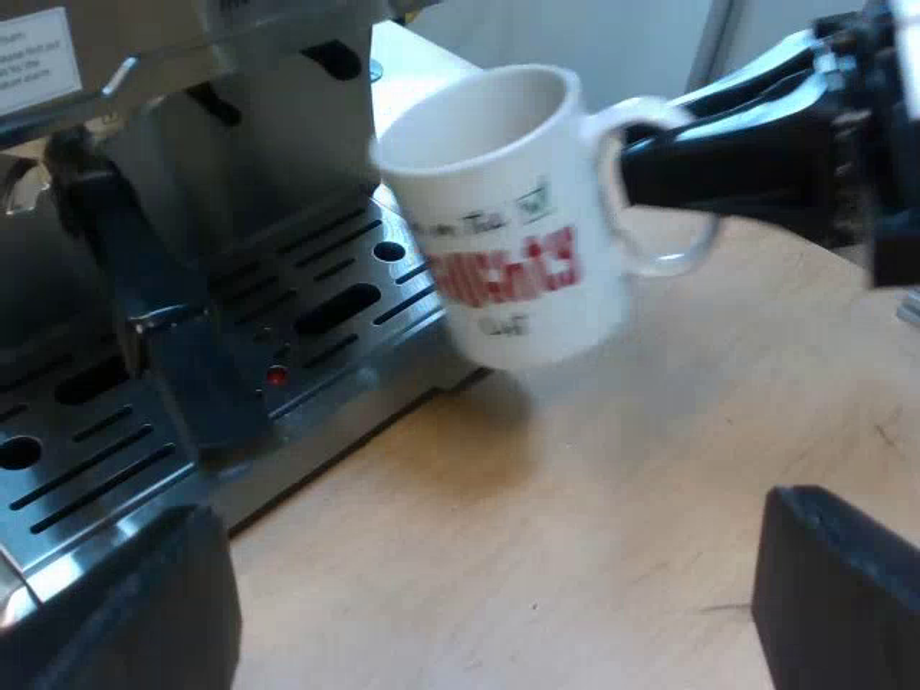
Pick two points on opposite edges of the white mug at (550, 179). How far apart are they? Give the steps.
True size ≈ 11.2 cm
Edge pixels: (500, 67), (616, 325)
Size in pixels = √((616 − 500)² + (325 − 67)²) = 283 px
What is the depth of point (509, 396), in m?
0.508
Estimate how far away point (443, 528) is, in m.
0.438
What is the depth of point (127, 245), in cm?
26.1
